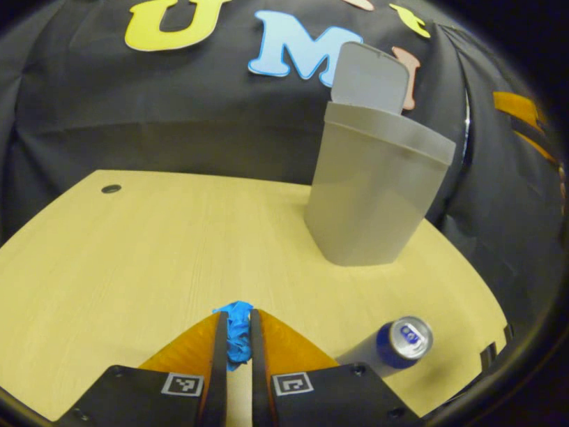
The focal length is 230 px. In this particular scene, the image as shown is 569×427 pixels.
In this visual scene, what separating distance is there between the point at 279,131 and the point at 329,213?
1.334 ft

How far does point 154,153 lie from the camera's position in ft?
1.965

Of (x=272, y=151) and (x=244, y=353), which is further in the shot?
(x=272, y=151)

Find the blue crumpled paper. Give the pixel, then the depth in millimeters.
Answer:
(236, 326), 120 millimeters

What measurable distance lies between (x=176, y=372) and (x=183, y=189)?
1.841 ft

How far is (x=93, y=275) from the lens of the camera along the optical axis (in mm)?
225

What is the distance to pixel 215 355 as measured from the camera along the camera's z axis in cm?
8.0

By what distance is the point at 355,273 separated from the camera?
38.5cm

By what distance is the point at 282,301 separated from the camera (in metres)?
0.293

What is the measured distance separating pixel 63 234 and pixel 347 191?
532mm

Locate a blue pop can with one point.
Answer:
(392, 346)

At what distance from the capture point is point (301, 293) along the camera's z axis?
0.316 metres

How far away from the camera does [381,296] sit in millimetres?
341

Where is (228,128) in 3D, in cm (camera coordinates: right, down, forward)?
(-16.0, -29.8, 62.6)

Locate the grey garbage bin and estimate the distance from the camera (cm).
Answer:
(373, 190), 31.3 cm

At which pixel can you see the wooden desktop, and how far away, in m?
(125, 257), 0.282 m

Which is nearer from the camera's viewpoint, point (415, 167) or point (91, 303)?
point (91, 303)

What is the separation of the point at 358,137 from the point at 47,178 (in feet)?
3.340

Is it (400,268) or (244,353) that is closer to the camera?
(244,353)

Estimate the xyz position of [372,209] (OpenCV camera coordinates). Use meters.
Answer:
(0.137, -0.007, 0.328)

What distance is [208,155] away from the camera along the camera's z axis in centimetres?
65.8
